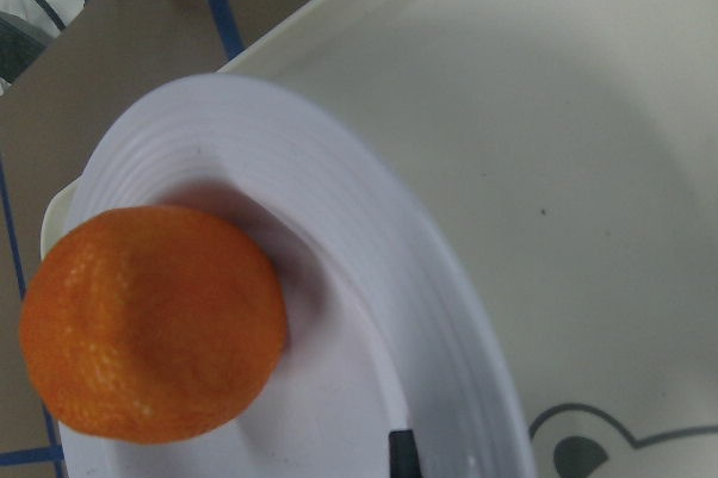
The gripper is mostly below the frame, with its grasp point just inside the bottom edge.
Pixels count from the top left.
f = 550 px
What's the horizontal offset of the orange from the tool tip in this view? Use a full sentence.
Seen from the wrist camera, the orange is offset from the fingertips by 0.071 meters to the left.
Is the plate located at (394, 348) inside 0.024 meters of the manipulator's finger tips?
No.
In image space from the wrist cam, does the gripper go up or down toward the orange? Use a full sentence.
To point straight at the orange, the robot's hand shifts in its camera picture up.
